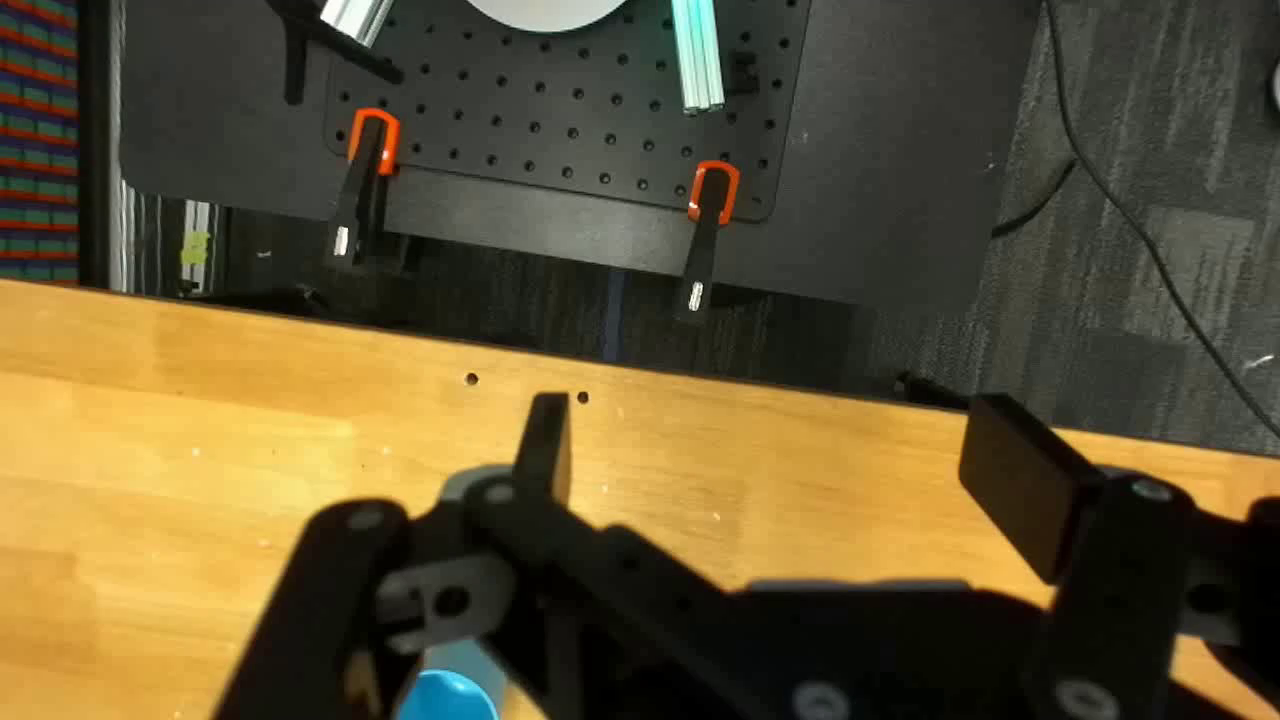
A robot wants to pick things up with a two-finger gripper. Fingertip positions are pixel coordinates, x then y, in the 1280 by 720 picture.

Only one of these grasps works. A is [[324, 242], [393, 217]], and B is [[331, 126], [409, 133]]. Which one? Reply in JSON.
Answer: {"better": "A", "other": "off_balance"}

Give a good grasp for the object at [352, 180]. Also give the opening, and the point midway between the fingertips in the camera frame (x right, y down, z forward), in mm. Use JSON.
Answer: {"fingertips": [[327, 196], [404, 203]], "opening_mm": 53, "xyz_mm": [-188, -111, 499]}

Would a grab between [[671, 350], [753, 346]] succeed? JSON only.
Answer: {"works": false, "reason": "misses"}

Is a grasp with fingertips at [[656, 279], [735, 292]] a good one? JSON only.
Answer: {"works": true}

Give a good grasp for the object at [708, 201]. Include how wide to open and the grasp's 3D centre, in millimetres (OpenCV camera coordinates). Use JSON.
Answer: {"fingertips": [[675, 239], [730, 249]], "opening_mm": 38, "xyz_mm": [40, -79, 492]}

